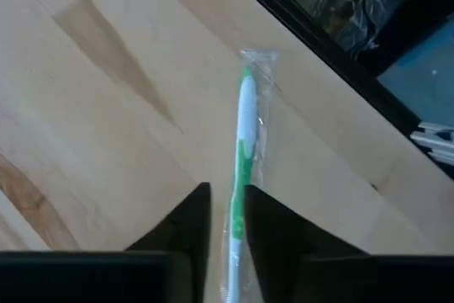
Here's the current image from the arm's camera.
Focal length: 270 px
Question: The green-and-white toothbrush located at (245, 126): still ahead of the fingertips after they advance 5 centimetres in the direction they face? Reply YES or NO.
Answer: YES

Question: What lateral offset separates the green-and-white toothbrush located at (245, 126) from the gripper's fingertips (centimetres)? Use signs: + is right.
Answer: 1.8

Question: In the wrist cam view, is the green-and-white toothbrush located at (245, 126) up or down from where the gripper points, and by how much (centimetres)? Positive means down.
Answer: -0.7

